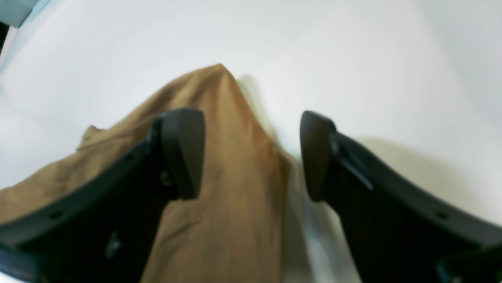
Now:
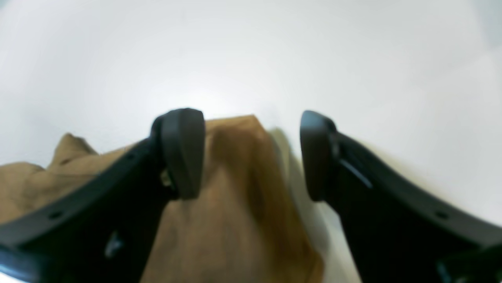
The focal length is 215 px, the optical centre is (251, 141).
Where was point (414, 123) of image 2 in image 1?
[339, 32]
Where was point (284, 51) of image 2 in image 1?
[235, 15]
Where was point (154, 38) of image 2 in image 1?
[141, 40]
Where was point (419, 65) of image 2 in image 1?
out of view
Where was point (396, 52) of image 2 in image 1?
out of view
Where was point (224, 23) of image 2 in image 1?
[189, 11]
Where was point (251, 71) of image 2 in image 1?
[213, 38]
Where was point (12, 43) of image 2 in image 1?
[41, 80]
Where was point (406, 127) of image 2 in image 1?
[333, 37]
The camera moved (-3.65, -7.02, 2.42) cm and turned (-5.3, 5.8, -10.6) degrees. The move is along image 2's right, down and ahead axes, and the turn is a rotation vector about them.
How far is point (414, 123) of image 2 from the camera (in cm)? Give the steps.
Match in image 1: (339, 32)
Lens distortion: small
Corrected for the turn = (339, 32) rotated by (5.3, -5.8, 10.6) degrees = (338, 28)
Shift in y = 28 - 123 = -95 px
Pixels from centre = 28 - 141 = -113 px
Depth = (focal length * move down - pixels from centre * move ahead) / shift = (215 * (-7.02) - (-113) * 2.42) / (-95) = (-1509.3 - (-273.46)) / (-95) = -1235.84 / (-95) = 13.0 cm
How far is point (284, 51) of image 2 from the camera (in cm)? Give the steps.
Match in image 1: (235, 15)
Lens distortion: small
Corrected for the turn = (235, 15) rotated by (5.3, -5.8, 10.6) degrees = (238, -17)
Shift in y = -17 - 51 = -68 px
Pixels from centre = -17 - 141 = -158 px
Depth = (focal length * move down - pixels from centre * move ahead) / shift = (215 * (-7.02) - (-158) * 2.42) / (-68) = (-1509.3 - (-382.36)) / (-68) = -1126.94 / (-68) = 16.6 cm
